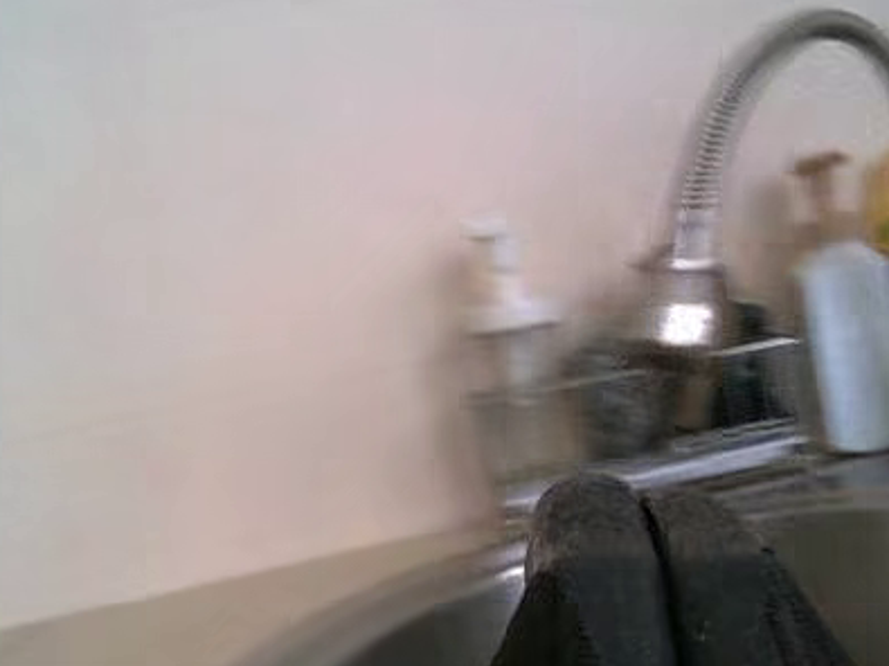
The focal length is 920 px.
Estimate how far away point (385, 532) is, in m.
0.601
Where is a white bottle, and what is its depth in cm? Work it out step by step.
Pixel: (851, 298)
Opposite edges: (825, 156), (878, 451)
Span in the image = √((878 - 825)² + (451 - 156)²) = 300 px
True span ≈ 18.5 cm
Depth = focal length × true span / span in the image = 920 × 18.5 / 300 = 56.7 cm
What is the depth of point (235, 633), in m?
0.486
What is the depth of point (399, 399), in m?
0.589
